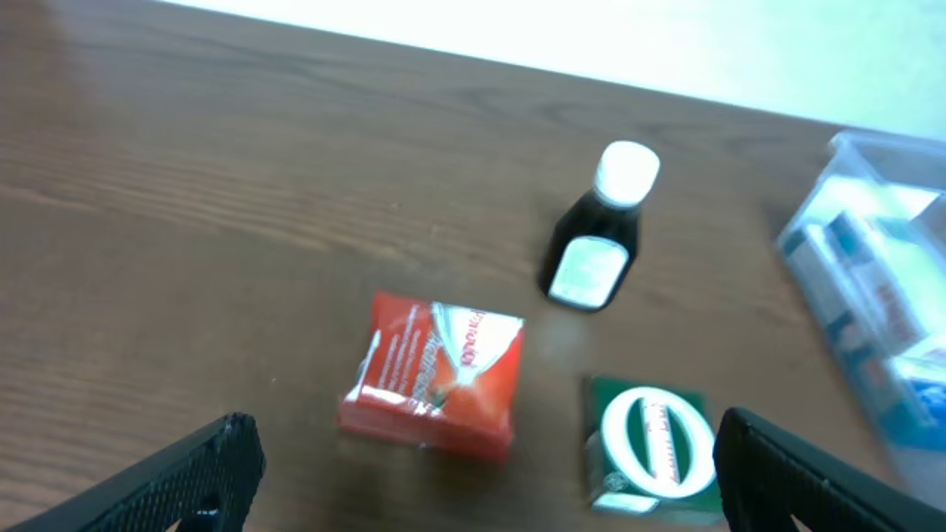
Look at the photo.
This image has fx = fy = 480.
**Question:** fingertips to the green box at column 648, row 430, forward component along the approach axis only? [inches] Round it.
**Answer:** Approx. 4 inches

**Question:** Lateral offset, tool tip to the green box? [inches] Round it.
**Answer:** Right 3 inches

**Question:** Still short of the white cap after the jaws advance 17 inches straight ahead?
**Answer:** No

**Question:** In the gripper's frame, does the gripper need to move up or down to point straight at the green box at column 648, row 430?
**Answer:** Down

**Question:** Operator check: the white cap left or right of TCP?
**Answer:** Right

